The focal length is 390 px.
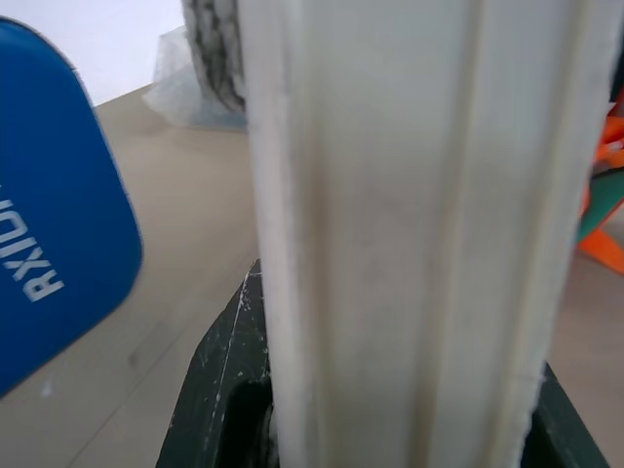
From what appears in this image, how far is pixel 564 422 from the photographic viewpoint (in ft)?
0.20

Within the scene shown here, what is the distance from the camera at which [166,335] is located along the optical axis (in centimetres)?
25.9

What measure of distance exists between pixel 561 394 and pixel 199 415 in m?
0.06

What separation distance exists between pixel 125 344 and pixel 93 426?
0.05 metres

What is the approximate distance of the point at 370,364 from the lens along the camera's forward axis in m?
0.06

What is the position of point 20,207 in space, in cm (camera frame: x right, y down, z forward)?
(-15.2, -1.5, 19.8)

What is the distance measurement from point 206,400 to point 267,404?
1.0cm

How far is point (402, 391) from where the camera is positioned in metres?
0.06

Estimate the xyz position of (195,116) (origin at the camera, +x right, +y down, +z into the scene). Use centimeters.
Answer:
(-14.8, -15.1, 48.6)

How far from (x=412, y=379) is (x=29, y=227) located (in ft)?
0.73

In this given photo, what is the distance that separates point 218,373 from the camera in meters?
0.06

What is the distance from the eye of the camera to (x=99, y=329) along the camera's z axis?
0.26 m

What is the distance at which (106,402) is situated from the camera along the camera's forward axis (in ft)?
0.73

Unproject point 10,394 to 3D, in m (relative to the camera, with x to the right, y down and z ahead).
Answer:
(-0.179, 0.095, 0.225)

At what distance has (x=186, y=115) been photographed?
1.591ft

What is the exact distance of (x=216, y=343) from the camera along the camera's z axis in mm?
67

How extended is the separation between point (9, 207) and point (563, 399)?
238 mm
